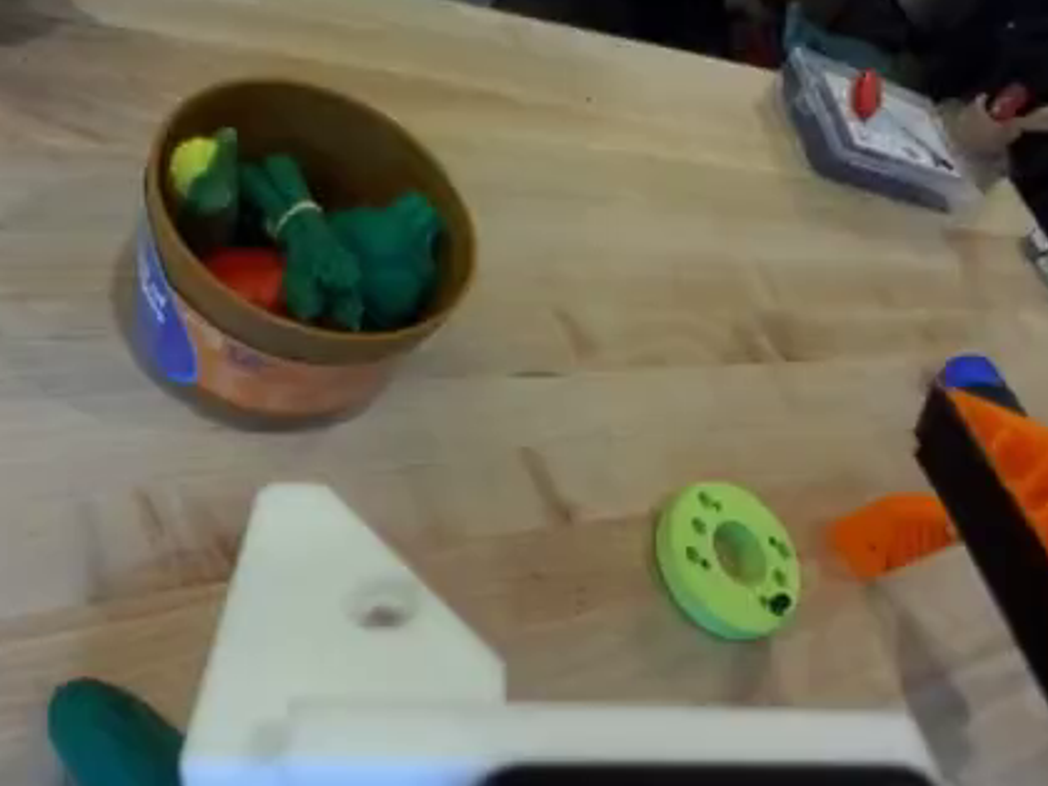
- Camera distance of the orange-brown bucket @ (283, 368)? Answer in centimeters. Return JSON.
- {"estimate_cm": 35.9}
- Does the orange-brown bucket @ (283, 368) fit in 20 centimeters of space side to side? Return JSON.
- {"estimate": true}
